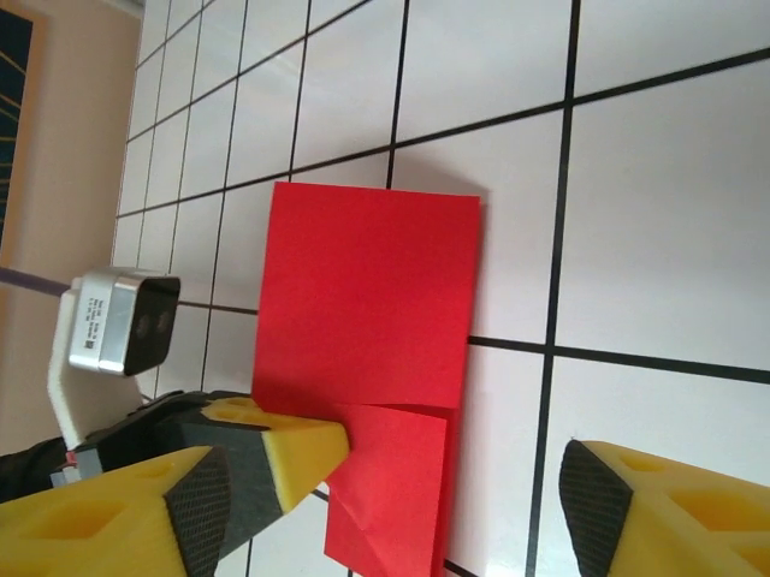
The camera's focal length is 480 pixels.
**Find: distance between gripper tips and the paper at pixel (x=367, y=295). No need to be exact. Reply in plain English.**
Right now, the paper is 13 cm from the gripper tips.

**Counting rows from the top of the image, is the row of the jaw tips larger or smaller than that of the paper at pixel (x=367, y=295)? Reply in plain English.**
The row number is larger for the jaw tips.

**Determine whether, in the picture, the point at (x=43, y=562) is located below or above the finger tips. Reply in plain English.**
The point at (x=43, y=562) appears below the finger tips in the picture.

